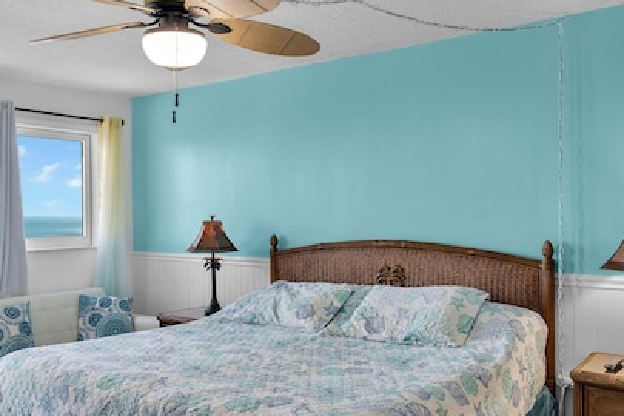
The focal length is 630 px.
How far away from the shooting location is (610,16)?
334 cm

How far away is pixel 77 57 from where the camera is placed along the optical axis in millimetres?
4260

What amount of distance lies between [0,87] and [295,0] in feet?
9.15

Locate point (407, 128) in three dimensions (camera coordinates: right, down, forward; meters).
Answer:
(0.62, -0.51, 4.07)

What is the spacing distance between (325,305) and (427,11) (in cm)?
176

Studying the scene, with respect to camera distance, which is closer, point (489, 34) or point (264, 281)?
point (489, 34)

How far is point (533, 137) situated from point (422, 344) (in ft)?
4.46

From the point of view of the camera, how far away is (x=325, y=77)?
445 centimetres

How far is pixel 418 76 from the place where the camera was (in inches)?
158

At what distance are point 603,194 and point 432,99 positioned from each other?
1182mm

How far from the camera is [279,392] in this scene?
2.40 metres

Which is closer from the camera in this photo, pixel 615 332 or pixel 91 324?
pixel 615 332

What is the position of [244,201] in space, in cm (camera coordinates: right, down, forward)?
(-53, -5, 494)

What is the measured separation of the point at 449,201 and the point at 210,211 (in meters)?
2.12

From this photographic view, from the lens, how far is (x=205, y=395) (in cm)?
234

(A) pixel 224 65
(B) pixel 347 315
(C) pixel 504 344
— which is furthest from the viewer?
(A) pixel 224 65

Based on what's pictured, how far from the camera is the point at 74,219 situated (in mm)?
5452

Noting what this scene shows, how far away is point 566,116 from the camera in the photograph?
11.4 feet

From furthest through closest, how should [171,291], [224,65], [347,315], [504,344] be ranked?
1. [171,291]
2. [224,65]
3. [347,315]
4. [504,344]

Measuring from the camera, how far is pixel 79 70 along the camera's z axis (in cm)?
461

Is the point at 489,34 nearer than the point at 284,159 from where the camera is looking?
Yes

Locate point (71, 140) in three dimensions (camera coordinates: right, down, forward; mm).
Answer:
(-2064, -575, 5414)

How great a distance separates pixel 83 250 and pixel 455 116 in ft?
11.0
